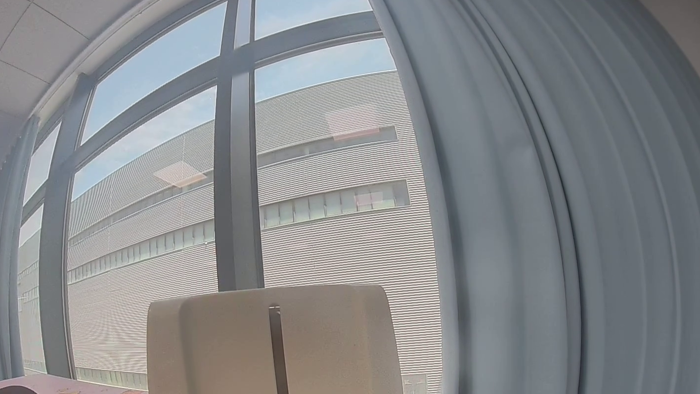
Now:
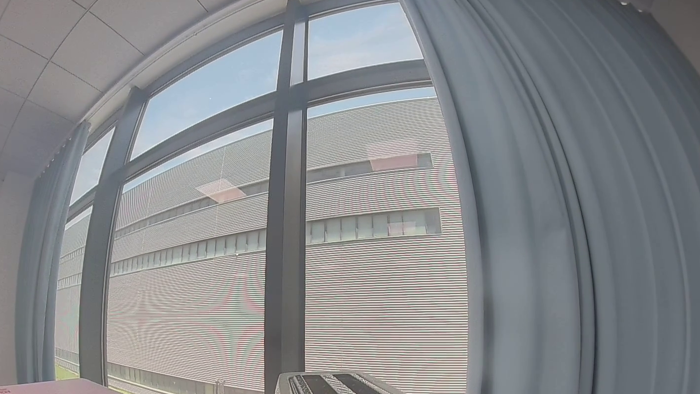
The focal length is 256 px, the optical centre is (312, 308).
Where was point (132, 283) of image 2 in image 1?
[101, 284]
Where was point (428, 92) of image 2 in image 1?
[391, 70]
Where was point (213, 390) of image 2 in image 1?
hidden
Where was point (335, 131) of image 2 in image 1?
[298, 108]
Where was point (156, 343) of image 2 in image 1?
[125, 342]
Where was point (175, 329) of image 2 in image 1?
[142, 325]
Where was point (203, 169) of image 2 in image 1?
[169, 161]
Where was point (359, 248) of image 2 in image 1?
[325, 223]
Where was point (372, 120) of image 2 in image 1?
[335, 99]
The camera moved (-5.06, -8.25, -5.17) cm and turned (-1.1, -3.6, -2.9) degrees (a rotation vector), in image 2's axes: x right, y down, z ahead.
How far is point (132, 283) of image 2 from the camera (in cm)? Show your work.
In image 1: (101, 284)
Lens distortion: too large to triangulate
Estimated depth ≈ 131.6 cm
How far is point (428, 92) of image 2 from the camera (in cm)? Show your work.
In image 1: (391, 70)
Lens distortion: too large to triangulate
Estimated depth ≈ 77.5 cm
